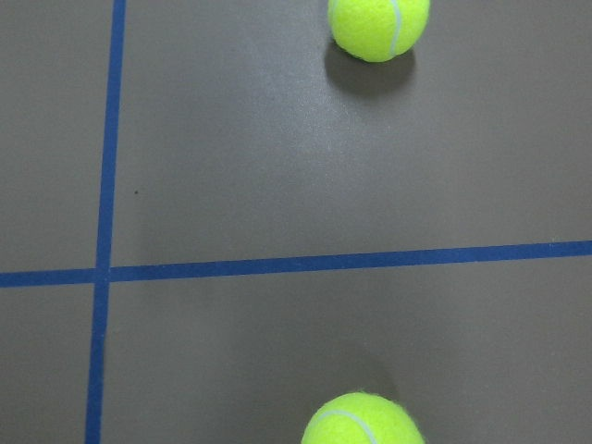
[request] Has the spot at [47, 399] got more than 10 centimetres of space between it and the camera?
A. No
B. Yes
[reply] B. Yes
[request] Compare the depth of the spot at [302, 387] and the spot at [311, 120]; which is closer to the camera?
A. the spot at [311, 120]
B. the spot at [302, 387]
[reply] B. the spot at [302, 387]
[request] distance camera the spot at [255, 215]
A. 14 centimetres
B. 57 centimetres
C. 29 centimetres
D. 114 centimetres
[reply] C. 29 centimetres
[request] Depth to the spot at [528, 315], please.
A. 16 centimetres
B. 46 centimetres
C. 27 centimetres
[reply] C. 27 centimetres
